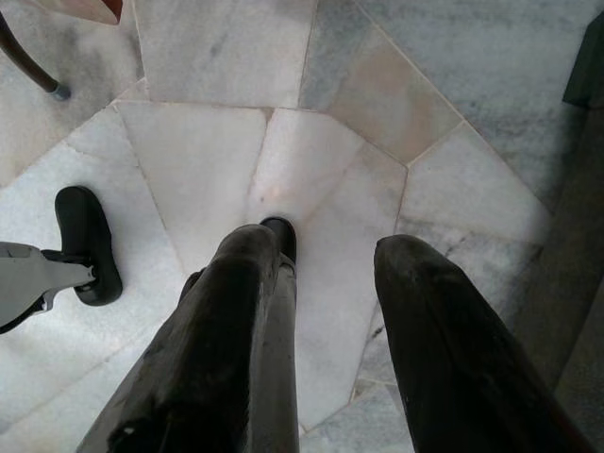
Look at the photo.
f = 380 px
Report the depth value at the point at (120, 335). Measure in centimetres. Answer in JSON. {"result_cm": 65.9}
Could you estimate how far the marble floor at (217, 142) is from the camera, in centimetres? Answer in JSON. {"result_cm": 61.6}
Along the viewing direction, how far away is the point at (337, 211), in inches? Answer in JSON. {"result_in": 24.9}
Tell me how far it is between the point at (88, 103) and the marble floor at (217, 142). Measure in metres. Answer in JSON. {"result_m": 0.213}
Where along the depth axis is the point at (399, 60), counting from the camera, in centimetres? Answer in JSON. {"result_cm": 59.8}
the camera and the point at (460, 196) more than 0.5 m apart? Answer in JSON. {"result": true}
